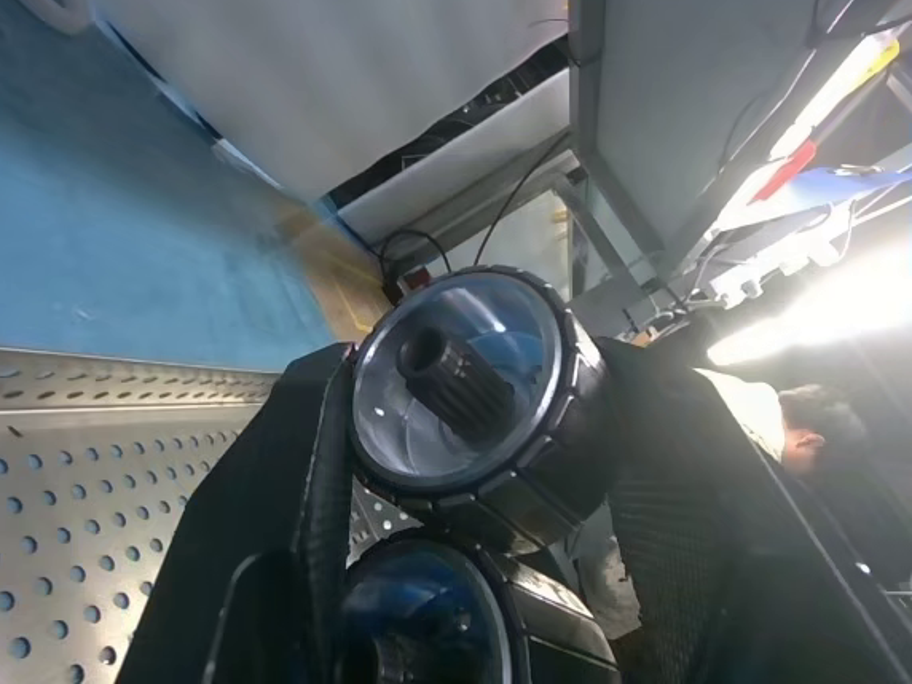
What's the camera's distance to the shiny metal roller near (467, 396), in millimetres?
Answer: 80 millimetres.
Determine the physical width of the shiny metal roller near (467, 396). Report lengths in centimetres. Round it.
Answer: 3 centimetres.
